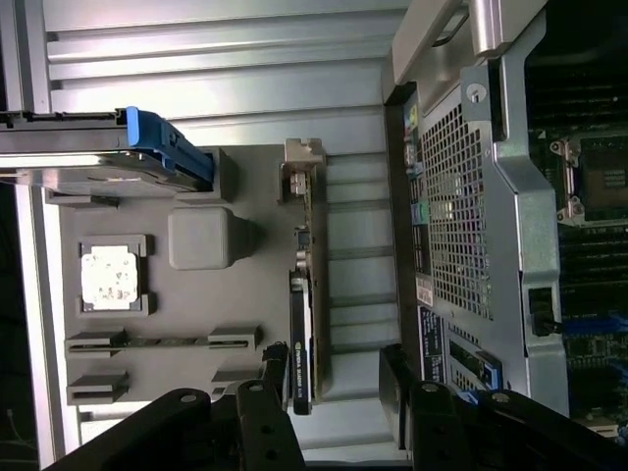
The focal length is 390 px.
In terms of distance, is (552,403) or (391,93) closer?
(552,403)

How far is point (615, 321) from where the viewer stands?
11.99 inches

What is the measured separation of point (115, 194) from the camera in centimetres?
27.9

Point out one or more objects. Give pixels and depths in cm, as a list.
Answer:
- bracket (302, 176): 23.6 cm

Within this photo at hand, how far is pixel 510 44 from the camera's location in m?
0.162

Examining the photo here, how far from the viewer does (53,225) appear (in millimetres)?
318

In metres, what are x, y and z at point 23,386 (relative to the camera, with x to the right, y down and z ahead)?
(-0.884, 0.445, 1.165)

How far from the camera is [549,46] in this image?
279mm

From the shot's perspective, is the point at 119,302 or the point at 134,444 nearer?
the point at 134,444

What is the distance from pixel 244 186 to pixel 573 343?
294 mm

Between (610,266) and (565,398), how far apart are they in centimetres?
20.5

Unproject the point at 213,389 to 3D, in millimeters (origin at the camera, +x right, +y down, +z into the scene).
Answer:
(-78, 117, 303)

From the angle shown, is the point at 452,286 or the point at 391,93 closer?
the point at 452,286

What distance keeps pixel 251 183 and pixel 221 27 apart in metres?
0.133

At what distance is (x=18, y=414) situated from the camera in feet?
3.835

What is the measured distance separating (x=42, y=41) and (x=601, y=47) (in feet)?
1.453

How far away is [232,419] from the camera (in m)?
0.097

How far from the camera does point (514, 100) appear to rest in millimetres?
170
